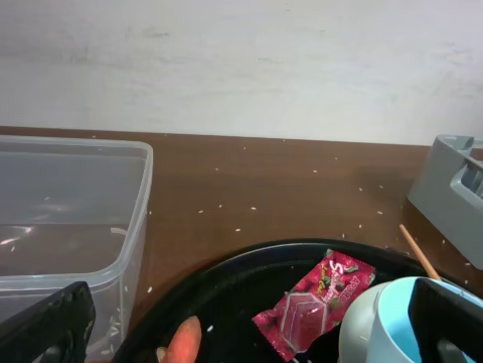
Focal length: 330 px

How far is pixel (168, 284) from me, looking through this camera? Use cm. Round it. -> Approx. 31 centimetres
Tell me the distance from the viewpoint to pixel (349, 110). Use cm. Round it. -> Approx. 64 centimetres
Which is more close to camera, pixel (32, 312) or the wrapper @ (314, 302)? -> Pixel (32, 312)
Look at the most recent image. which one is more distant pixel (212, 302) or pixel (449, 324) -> Pixel (212, 302)
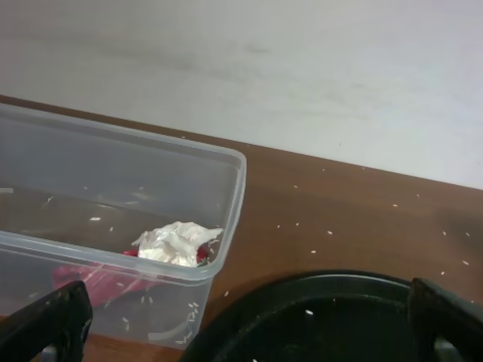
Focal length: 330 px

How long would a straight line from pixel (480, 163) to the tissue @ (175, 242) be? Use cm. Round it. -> Approx. 60 centimetres
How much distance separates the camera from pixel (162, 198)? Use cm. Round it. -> Approx. 39 centimetres
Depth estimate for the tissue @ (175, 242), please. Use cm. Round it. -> Approx. 33 centimetres
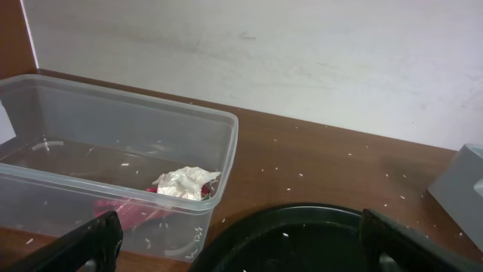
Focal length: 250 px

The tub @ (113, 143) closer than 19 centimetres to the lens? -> No
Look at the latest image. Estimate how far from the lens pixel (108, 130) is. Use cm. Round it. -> Approx. 38 centimetres
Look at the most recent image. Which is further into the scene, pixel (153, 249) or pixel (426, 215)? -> Pixel (426, 215)
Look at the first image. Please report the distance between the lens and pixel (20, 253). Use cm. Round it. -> Approx. 33 centimetres
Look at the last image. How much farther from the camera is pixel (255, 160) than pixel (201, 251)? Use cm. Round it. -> Approx. 19 centimetres
